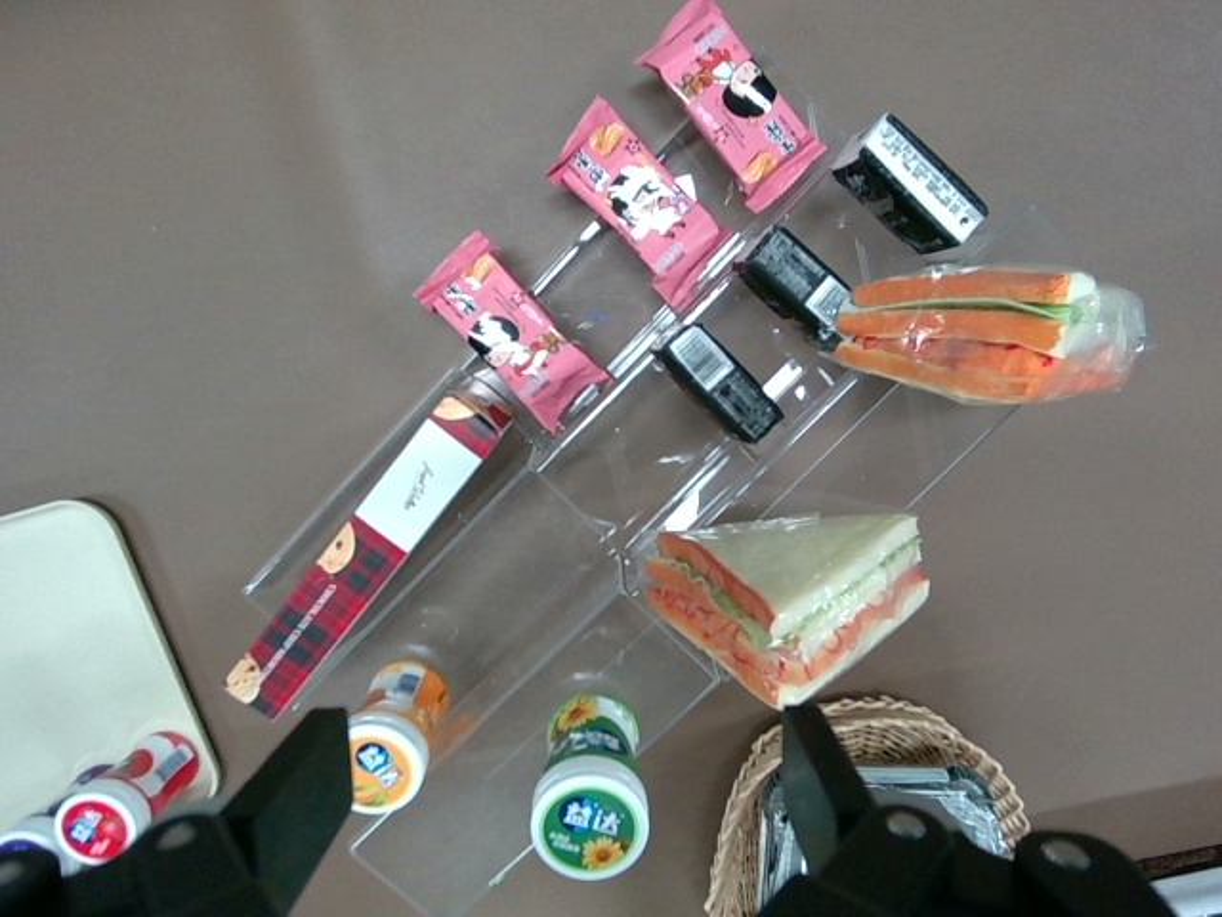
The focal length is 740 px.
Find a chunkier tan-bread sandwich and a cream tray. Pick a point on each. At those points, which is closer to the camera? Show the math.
Chunkier tan-bread sandwich: pixel (793, 598), depth ≈ 30.0 cm
Cream tray: pixel (56, 631), depth ≈ 56.1 cm
Depths: 30.0 < 56.1
Answer: chunkier tan-bread sandwich
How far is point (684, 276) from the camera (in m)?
0.46
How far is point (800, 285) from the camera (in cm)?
38.1
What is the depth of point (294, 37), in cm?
49.1
